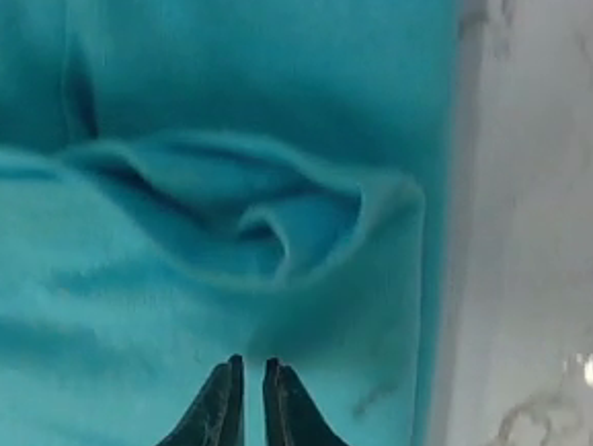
1. Work out how far point (339, 338) is from the camera's viewpoint. Give it in m.
0.159 meters.
2. Find the distance between point (19, 247) and the camera. Give it in m.
0.173 meters.
3. What is the Euclidean distance between point (452, 286) and point (7, 315) (m)?
0.102 meters.
